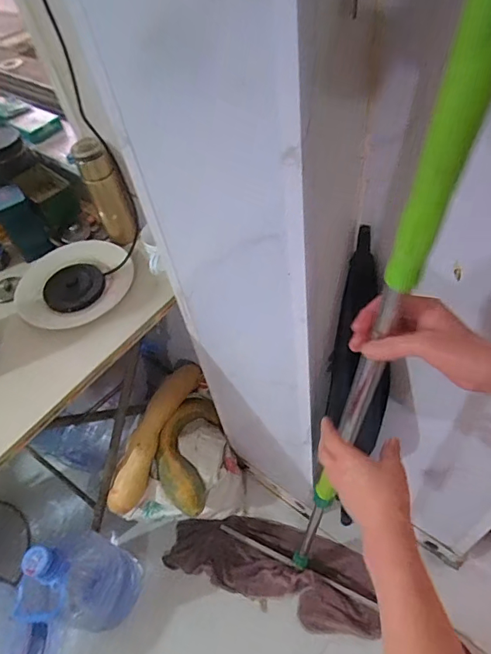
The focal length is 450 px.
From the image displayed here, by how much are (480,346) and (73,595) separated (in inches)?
47.01

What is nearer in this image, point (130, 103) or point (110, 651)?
point (130, 103)

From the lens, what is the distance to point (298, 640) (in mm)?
1183

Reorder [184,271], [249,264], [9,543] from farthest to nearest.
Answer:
[9,543] > [184,271] > [249,264]

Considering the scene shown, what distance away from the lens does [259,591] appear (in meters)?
1.229

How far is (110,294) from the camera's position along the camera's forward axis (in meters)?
0.969

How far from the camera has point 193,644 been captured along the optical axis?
121.1 centimetres

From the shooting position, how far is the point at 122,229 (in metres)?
1.013

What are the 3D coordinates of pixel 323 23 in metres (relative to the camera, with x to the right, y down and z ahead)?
(0.067, -0.259, 0.388)

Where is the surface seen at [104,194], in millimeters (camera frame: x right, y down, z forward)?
(-296, -280, 955)

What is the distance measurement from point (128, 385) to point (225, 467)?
15.51 inches

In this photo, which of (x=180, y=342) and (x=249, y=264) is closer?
(x=249, y=264)

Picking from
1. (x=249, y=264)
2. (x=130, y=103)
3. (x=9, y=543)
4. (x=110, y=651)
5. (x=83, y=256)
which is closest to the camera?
(x=130, y=103)

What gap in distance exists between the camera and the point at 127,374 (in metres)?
1.189

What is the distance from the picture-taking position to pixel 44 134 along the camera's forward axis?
3.744ft

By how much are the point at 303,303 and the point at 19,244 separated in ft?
2.396

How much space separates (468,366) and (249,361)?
48.2 cm

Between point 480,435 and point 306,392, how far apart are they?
0.298 meters

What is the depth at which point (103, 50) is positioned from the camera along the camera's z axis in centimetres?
50.9

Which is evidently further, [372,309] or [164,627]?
[164,627]

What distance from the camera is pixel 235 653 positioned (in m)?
1.195

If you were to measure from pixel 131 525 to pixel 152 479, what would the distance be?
0.194 metres

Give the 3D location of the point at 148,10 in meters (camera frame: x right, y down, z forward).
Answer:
(-0.097, -0.315, 0.452)
